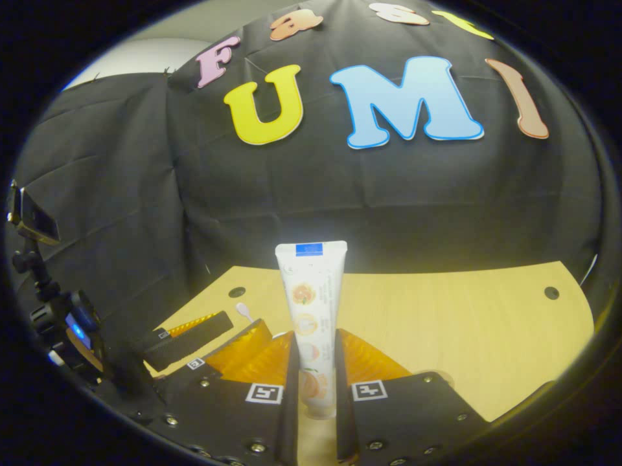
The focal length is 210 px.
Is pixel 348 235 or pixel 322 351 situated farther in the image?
pixel 348 235

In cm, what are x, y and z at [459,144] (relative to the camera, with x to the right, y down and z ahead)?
(34.8, -24.1, 35.6)

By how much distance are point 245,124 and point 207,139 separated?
20.0 cm

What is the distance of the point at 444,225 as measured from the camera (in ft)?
1.49

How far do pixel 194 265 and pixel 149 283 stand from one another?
268 millimetres

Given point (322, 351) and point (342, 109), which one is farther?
point (342, 109)

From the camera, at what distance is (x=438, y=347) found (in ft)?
0.80

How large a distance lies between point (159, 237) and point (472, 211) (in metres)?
1.17

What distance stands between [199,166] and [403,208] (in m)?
0.79

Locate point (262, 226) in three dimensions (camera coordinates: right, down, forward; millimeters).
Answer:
(-175, -28, 739)

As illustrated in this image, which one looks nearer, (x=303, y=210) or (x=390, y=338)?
(x=390, y=338)

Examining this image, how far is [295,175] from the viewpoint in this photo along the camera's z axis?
2.037 feet

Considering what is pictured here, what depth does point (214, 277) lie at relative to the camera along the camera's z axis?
98.9 centimetres

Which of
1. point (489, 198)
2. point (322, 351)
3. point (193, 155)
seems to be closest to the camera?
point (322, 351)

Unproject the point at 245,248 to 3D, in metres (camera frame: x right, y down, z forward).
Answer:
(-0.267, 0.069, 0.814)

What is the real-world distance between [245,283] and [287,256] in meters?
0.58

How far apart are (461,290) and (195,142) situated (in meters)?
1.06

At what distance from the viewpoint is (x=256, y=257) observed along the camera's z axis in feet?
2.64

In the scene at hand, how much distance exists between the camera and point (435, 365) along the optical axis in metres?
0.21

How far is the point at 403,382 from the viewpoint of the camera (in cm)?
5.9

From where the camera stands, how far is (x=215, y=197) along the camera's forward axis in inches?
30.41

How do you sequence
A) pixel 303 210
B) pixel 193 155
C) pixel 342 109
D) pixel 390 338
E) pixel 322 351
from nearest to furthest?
pixel 322 351 < pixel 390 338 < pixel 342 109 < pixel 303 210 < pixel 193 155

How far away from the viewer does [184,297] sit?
874 millimetres
